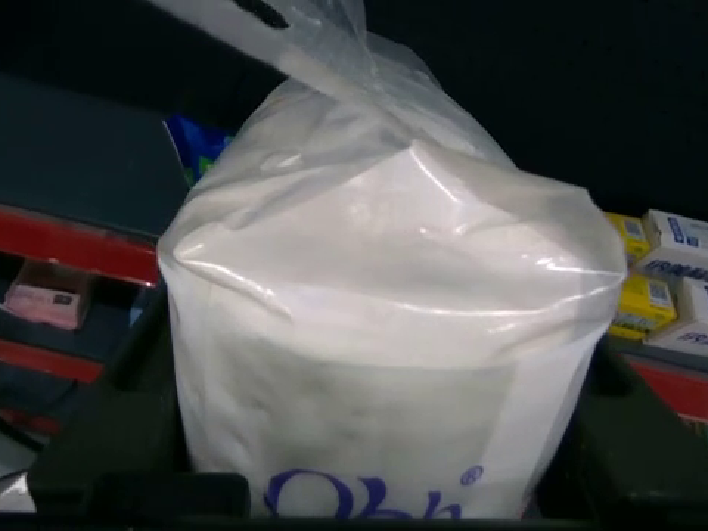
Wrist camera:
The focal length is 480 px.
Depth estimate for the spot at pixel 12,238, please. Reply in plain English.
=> Along the camera's viewing axis, the spot at pixel 12,238 is 15.4 inches out.
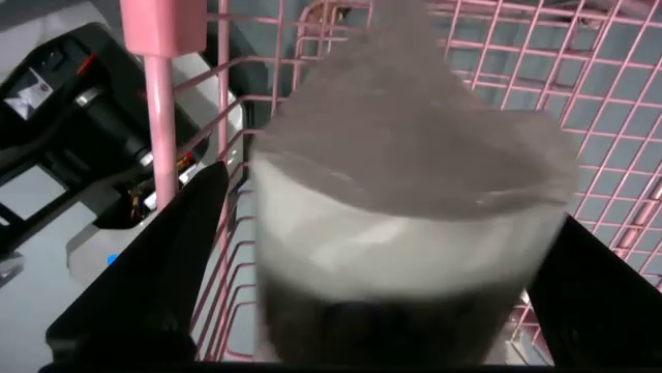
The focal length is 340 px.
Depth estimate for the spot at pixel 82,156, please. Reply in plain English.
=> Along the camera's viewing axis, the spot at pixel 82,156 is 24.5 inches out.
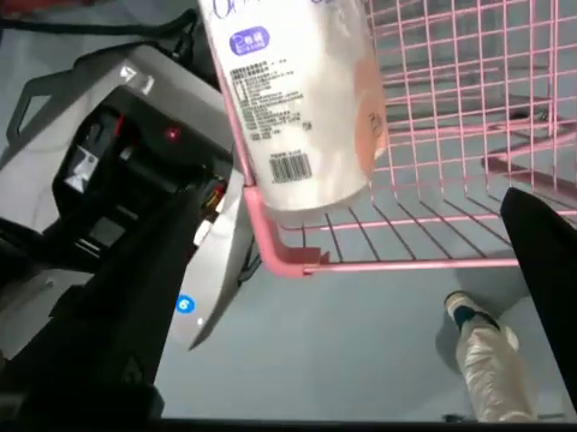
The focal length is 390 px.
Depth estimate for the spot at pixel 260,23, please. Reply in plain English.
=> Along the camera's viewing axis, the spot at pixel 260,23 is 8.8 inches out.
